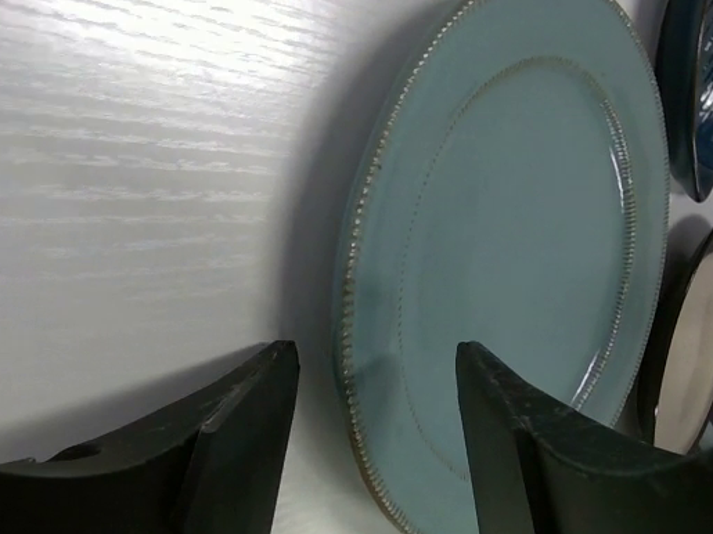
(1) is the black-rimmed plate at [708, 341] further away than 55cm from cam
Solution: No
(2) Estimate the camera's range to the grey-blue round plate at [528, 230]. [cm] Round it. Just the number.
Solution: 21
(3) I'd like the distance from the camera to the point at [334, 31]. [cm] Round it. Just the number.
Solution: 15
